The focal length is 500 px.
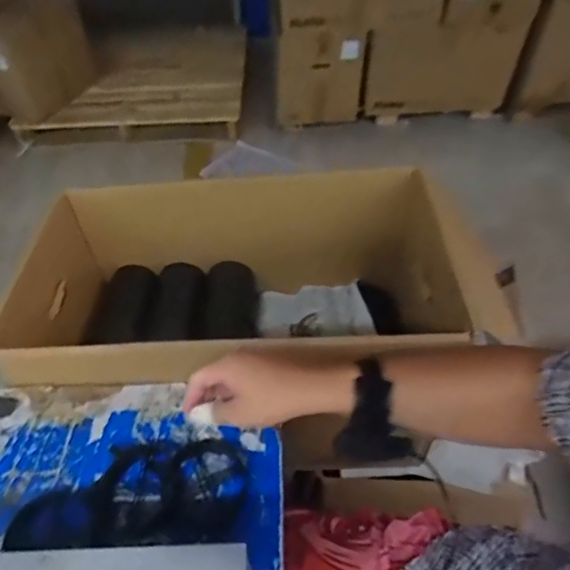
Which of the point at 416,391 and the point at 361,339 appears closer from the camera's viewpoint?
the point at 416,391

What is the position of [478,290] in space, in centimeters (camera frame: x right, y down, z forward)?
(73.2, 2.5, 193.7)

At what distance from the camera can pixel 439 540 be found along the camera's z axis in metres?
0.572

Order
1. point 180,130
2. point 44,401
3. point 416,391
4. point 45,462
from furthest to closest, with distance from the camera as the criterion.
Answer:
1. point 180,130
2. point 44,401
3. point 45,462
4. point 416,391

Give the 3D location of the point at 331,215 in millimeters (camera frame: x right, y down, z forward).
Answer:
(88, -133, 975)

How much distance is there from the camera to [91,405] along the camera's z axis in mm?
663

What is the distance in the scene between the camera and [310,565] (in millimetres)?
590

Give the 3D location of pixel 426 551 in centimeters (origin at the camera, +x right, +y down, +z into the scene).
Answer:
(16.0, 30.2, 55.9)

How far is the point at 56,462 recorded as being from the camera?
60.6 cm

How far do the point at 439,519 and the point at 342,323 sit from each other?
463mm

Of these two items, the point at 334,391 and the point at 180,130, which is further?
the point at 180,130

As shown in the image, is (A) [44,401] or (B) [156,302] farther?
(B) [156,302]

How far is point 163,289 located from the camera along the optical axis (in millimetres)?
1044

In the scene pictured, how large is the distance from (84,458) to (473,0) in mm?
2367

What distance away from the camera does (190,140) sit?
8.510ft

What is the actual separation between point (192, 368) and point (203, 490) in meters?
0.155

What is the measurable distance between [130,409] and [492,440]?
44.3 centimetres

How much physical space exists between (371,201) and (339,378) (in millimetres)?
521

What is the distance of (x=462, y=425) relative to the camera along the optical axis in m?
0.469

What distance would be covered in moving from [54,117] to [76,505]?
8.253 feet

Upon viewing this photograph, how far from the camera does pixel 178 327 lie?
3.409 ft

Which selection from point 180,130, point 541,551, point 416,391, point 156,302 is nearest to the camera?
point 416,391

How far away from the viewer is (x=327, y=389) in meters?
0.473
